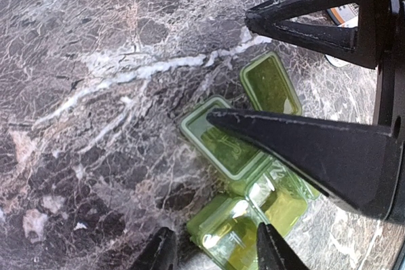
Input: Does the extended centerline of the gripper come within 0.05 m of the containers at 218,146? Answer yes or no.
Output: Yes.
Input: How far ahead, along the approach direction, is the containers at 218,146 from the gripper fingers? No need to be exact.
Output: About 0.03 m.
